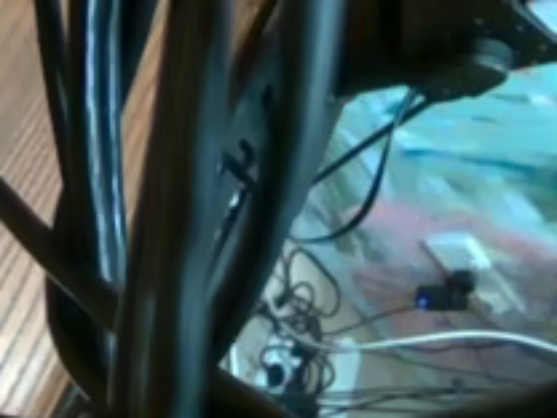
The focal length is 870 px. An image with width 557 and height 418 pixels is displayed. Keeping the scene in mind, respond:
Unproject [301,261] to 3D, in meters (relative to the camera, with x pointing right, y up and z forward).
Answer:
(0.042, -0.109, 1.894)

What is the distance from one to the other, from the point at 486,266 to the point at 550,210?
250 mm

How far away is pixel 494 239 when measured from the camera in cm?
164.9

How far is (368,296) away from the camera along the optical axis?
196.8 centimetres

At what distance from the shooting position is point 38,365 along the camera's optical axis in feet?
1.227

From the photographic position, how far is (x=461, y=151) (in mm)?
1474

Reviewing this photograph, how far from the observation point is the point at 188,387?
0.084m

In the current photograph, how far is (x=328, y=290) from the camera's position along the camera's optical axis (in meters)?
1.947

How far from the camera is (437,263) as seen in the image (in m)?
1.796

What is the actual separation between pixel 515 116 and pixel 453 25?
1.013 m

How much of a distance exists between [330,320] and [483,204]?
515 mm

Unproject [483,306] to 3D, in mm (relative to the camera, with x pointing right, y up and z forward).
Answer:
(405, -194, 1856)

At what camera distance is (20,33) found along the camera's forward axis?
37.5 centimetres

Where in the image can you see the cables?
(183, 87)
